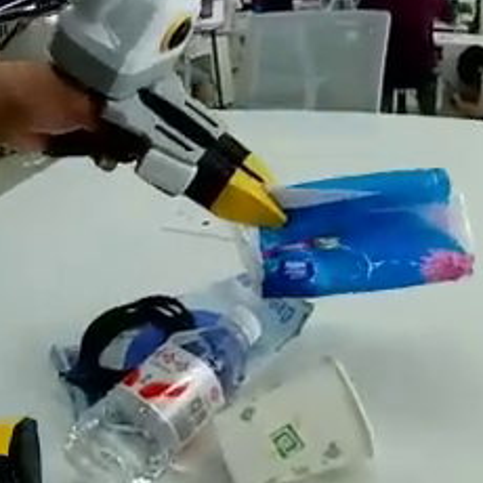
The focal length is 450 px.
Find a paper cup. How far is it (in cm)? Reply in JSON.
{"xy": [297, 429], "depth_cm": 23.7}
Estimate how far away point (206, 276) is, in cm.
50.0
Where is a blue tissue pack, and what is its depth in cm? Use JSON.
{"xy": [362, 242], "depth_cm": 27.8}
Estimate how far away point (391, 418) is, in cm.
31.1
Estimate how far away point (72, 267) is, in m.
0.529
